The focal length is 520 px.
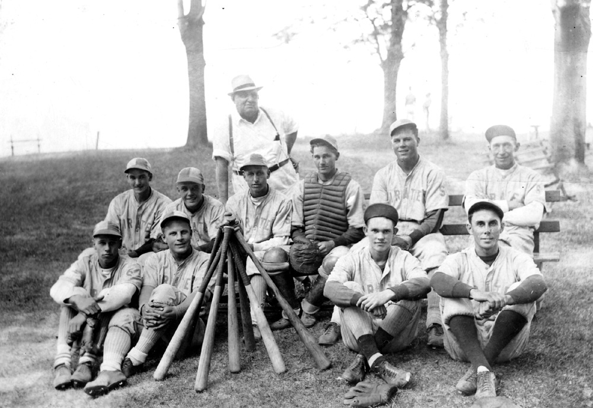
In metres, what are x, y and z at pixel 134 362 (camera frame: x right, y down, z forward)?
(-1.15, 1.12, 3.73)

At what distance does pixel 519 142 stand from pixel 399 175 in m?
1.53

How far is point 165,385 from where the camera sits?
354cm

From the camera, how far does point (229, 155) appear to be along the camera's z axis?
5.29 metres

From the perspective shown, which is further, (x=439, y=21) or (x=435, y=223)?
(x=439, y=21)

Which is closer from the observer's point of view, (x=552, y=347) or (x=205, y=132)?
(x=552, y=347)

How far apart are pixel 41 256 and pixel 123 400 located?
4.03 m

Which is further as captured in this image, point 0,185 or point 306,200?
point 0,185

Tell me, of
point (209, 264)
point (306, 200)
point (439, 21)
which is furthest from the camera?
point (439, 21)

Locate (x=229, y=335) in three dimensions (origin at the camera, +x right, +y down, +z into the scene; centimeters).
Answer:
(-48, 96, 380)

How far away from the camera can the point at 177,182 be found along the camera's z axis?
4.74 meters

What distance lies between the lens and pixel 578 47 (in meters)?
5.27

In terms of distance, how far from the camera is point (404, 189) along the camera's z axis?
4.59 metres

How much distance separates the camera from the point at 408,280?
11.6 ft

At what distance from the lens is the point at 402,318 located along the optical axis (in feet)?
11.5

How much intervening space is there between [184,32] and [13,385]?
4359mm

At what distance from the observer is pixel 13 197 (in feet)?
22.8

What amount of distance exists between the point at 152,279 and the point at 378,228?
73.6 inches

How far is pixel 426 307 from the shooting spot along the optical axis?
490 cm

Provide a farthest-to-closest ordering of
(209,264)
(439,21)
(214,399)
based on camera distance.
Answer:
(439,21) → (209,264) → (214,399)

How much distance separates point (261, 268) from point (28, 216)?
4495 mm

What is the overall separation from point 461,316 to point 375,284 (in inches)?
25.6

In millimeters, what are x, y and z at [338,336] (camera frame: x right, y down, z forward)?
(331, 1050, 4152)
